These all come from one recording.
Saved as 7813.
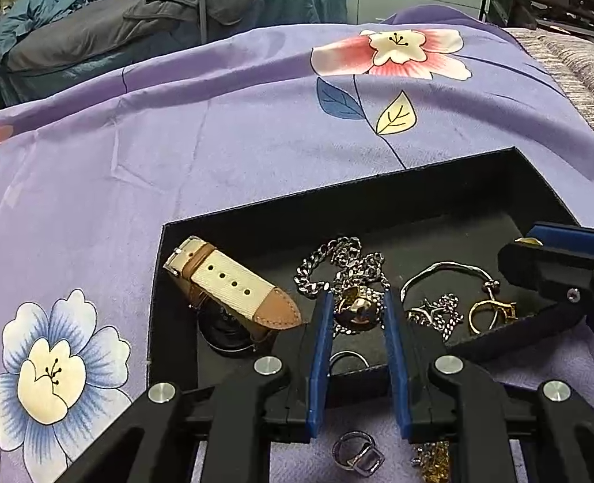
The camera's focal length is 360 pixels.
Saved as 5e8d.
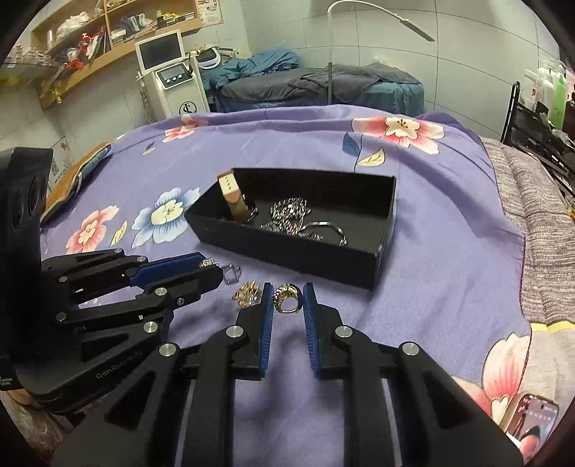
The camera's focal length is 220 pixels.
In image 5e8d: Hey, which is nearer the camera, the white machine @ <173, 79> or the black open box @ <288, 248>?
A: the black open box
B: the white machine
A
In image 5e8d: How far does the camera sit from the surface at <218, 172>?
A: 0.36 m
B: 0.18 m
A
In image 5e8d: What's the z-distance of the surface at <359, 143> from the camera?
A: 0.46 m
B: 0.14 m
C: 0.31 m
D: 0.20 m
C
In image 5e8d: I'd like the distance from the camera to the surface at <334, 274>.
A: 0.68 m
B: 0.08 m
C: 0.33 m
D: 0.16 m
D
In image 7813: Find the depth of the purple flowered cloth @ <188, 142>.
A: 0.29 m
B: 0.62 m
A
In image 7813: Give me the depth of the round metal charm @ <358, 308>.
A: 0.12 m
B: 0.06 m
A
